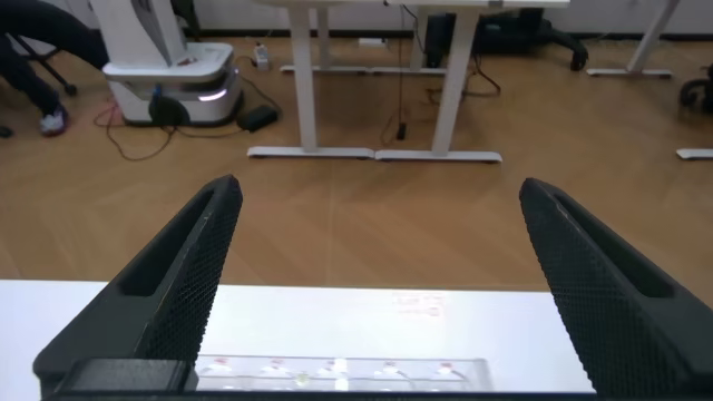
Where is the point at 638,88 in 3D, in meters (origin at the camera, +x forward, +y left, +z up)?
(2.276, -1.819, 0.739)

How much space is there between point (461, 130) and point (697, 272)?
110.2 centimetres

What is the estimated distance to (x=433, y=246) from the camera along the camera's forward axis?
1.322 meters

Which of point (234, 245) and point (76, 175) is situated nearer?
point (234, 245)

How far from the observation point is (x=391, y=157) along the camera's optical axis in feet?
5.517

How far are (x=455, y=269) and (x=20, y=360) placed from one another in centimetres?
114.2

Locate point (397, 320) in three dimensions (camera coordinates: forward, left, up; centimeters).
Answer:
(33.4, -4.1, -10.7)

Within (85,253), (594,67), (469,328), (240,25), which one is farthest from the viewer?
(240,25)

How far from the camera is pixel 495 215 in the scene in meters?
1.443

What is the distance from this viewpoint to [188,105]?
1.794m

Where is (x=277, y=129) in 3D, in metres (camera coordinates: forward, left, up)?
(1.880, 0.392, 0.389)

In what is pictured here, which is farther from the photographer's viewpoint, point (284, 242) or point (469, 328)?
point (284, 242)

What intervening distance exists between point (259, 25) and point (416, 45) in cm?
139.6

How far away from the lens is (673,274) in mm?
1235

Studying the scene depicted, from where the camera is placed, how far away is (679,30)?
2.862 meters

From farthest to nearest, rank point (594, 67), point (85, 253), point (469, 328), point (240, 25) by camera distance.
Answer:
point (240, 25) → point (594, 67) → point (85, 253) → point (469, 328)

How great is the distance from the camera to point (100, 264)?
1249 millimetres

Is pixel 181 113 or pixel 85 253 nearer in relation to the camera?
pixel 85 253

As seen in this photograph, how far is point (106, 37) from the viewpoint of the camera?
1650mm

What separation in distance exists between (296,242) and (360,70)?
4.926ft

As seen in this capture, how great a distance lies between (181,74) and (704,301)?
7.304ft

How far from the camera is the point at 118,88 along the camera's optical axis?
5.758ft

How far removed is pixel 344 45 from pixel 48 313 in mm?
2784
